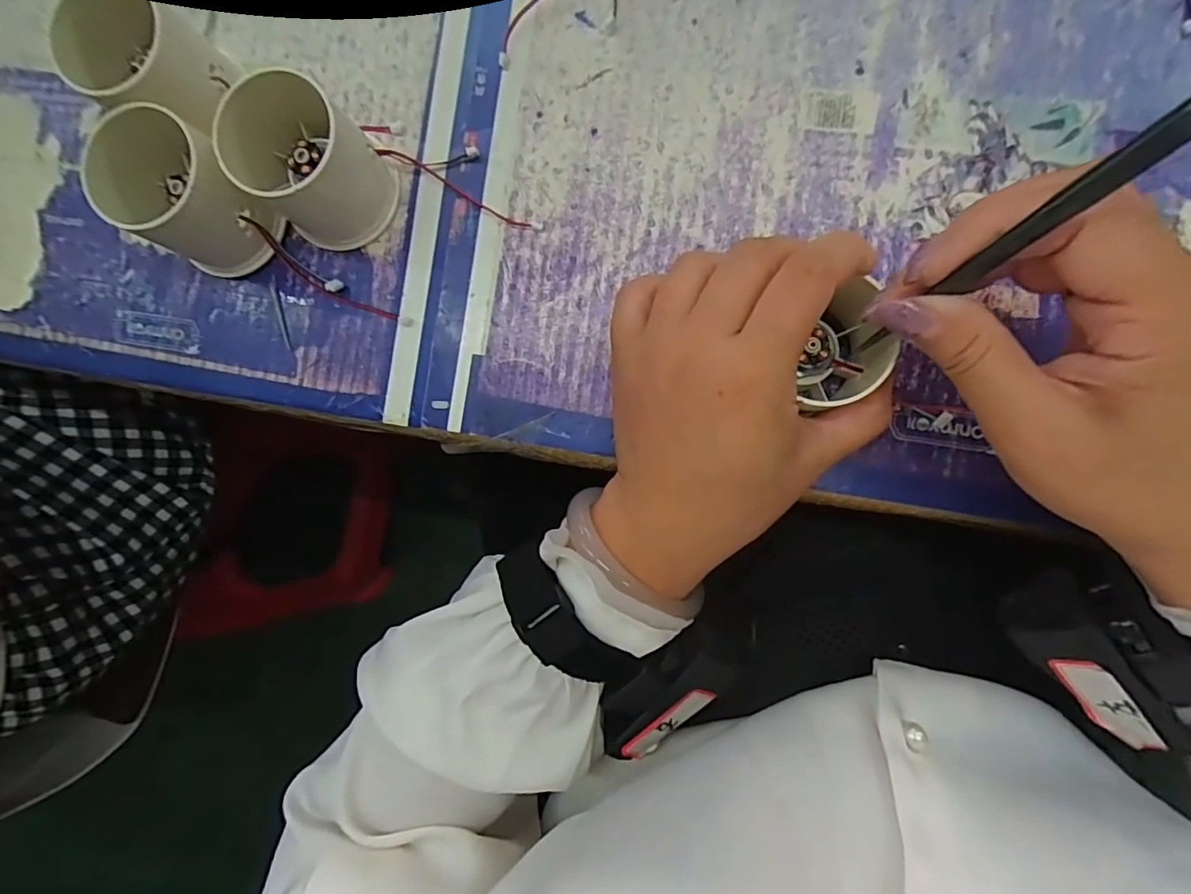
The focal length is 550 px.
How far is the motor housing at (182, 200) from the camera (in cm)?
24.3
